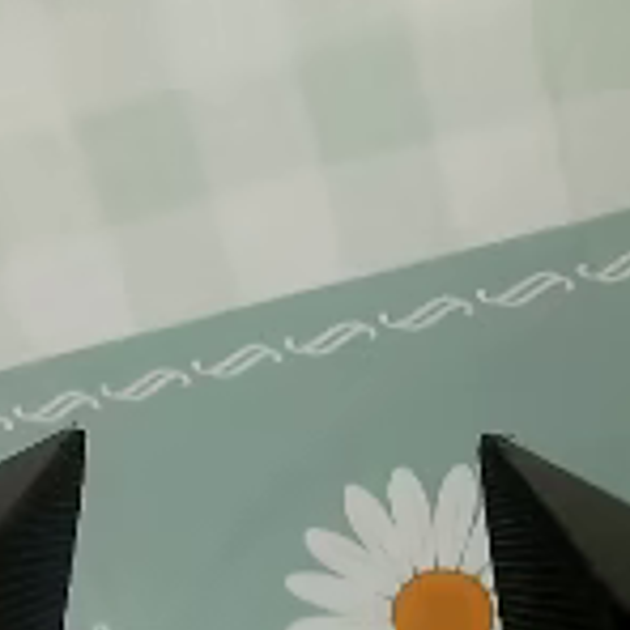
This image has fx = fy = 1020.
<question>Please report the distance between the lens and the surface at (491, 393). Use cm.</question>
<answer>36.8 cm</answer>
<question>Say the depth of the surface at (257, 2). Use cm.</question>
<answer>33.7 cm</answer>
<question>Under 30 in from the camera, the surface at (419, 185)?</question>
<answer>yep</answer>
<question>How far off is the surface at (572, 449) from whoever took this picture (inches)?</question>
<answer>14.6 in</answer>
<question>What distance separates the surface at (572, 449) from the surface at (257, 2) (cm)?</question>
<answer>19.2 cm</answer>
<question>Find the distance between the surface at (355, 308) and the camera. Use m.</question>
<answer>0.363 m</answer>
